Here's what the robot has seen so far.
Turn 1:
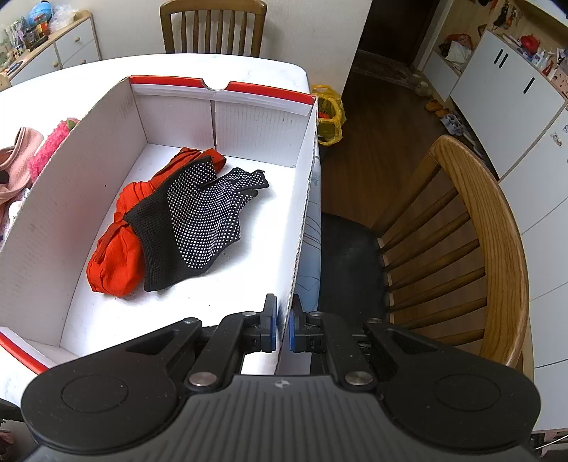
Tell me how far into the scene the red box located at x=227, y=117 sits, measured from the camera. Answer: 0.24 m
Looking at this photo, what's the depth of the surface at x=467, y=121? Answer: 1.70 m
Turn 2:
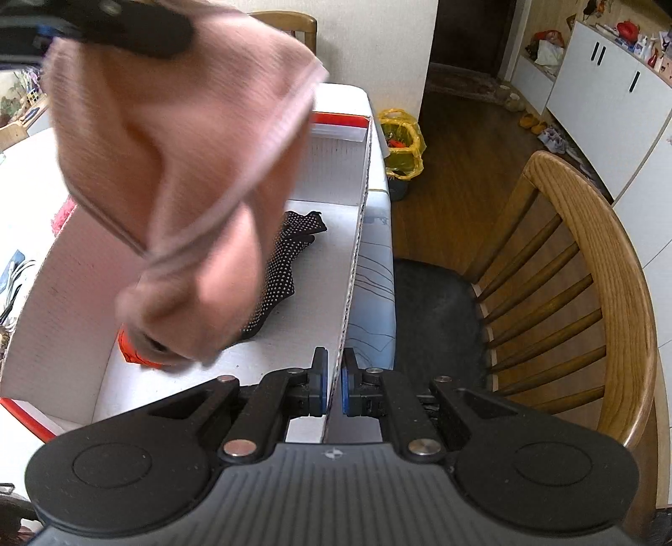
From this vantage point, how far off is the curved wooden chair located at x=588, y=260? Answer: 0.31 m
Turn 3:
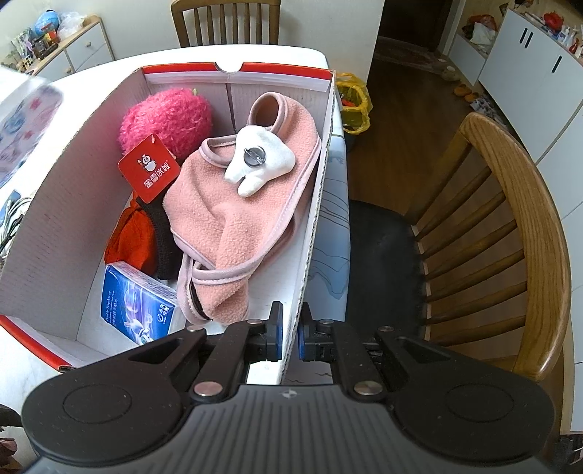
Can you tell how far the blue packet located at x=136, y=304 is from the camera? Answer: 0.17 m
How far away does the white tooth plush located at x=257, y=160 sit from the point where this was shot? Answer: 0.20 m
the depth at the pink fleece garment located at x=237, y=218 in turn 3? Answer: 0.20 m
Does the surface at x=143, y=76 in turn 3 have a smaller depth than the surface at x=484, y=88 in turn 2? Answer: yes
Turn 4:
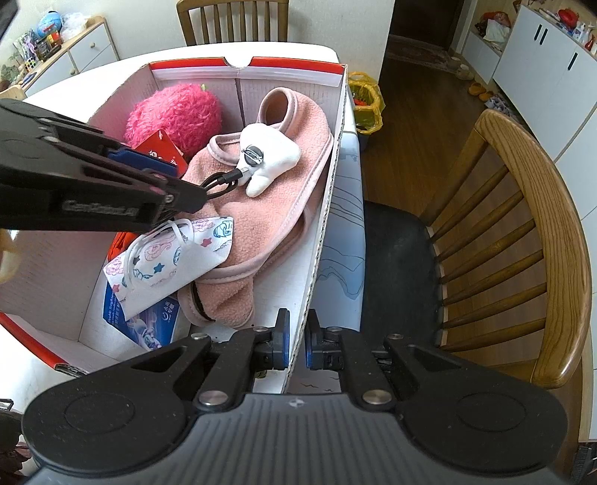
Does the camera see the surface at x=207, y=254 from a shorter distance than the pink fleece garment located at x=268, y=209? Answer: yes
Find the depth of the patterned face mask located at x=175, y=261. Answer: 0.16 m
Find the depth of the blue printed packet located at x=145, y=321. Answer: 0.17 m
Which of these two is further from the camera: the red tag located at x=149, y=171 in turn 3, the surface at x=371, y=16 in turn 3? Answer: the surface at x=371, y=16 in turn 3
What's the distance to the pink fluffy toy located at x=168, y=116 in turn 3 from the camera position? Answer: 0.20 m
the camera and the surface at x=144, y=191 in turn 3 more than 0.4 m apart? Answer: no
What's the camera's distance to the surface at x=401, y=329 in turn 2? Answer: 0.59 m
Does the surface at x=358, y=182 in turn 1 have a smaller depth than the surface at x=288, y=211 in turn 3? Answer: no
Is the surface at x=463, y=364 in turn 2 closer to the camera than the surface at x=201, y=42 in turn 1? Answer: yes
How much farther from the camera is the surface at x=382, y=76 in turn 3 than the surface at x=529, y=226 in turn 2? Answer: 0.41 m
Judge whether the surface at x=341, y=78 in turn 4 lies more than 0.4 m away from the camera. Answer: no
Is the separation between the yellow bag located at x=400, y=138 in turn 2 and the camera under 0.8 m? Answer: no
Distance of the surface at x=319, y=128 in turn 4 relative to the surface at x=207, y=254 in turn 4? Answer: 0.14 m
